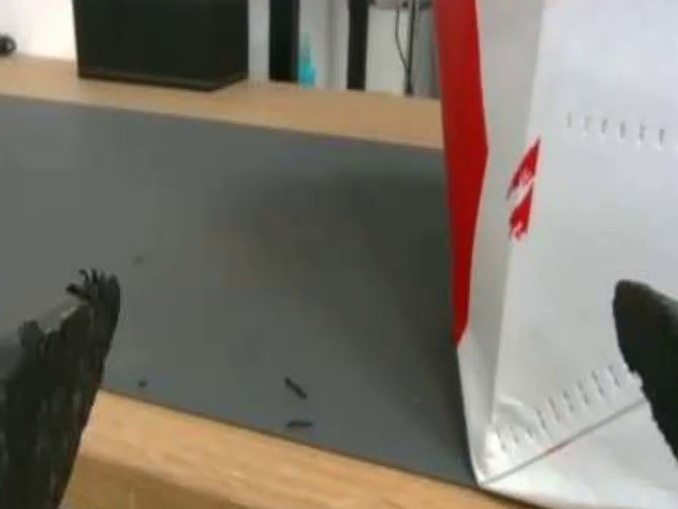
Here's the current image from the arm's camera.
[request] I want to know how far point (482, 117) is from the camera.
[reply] ~22.2 cm
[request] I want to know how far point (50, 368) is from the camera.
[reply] ~10.3 cm
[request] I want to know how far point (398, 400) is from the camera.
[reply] ~26.3 cm
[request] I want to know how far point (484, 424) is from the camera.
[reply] ~22.7 cm
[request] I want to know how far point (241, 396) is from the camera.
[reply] ~26.0 cm
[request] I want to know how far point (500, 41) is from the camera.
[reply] ~21.1 cm
